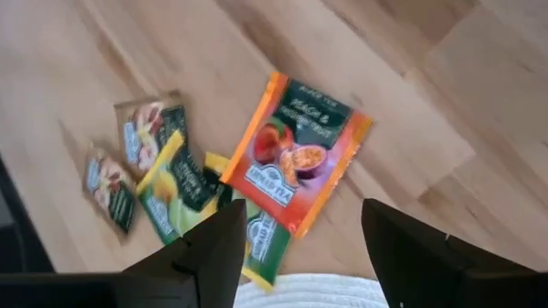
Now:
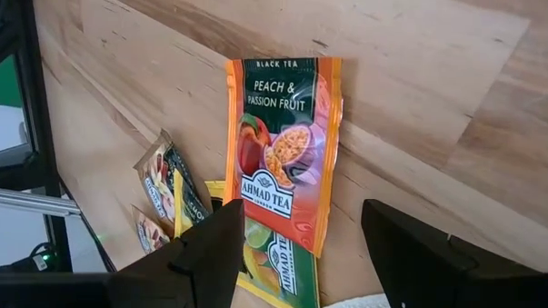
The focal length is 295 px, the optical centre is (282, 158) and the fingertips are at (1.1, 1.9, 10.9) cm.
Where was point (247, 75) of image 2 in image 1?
[288, 90]
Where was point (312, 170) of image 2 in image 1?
[317, 180]
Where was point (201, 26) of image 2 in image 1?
[257, 28]
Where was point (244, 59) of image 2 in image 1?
[291, 78]
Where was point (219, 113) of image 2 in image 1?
[245, 103]
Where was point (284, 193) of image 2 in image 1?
[288, 189]
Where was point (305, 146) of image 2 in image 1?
[319, 163]
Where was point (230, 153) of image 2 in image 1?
[245, 139]
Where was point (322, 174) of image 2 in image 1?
[324, 186]
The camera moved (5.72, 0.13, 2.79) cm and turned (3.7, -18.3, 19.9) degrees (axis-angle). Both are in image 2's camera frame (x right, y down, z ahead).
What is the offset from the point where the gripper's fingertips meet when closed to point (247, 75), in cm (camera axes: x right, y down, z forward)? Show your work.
Same point in image 1: (288, 90)
Lens distortion: small
Without the rotation = (288, 90) rotated by (-3.7, 18.3, -19.9) degrees = (362, 92)
Parallax in x = 362 − 247 = 115 px
Pixels from centre = 362 − 282 = 80 px
Depth = (focal length × move right − pixels from centre × move ahead) / parallax = (295 × 5.72 − 80 × 2.79) / 115 = (1687.4 − 223.2) / 115 = 1464.2 / 115 = 12.7 cm
Right of the camera = (x − centre x) × depth / focal length = (247 − 282) × 12.7 / 295 = -1.5 cm
Down from the camera = (y − centre y) × depth / focal length = (75 − 158) × 12.7 / 295 = -3.6 cm
Offset = (right, down, depth) − fingertips = (-1.5, -3.6, 12.7) − (1.1, 1.9, 10.9) = (-2.6, -5.5, 1.8) cm
Between the fingers? no
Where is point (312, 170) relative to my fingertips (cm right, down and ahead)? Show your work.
Same point in image 1: (317, 180)
Lens distortion: small
Without the rotation = (317, 180) rotated by (-3.7, 18.3, -19.9) degrees = (428, 170)
Parallax in x = 428 − 312 = 116 px
Pixels from centre = 428 − 282 = 146 px
Depth = (focal length × move right − pixels from centre × move ahead) / parallax = (295 × 5.72 − 146 × 2.79) / 116 = (1687.4 − 407.34) / 116 = 1280.06 / 116 = 11.0 cm
Right of the camera = (x − centre x) × depth / focal length = (312 − 282) × 11.0 / 295 = 1.1 cm
Down from the camera = (y − centre y) × depth / focal length = (170 − 158) × 11.0 / 295 = 0.4 cm
Offset = (right, down, depth) − fingertips = (1.1, 0.4, 11.0) − (1.1, 1.9, 10.9) = (0.0, -1.5, 0.1) cm
Between the fingers? maybe
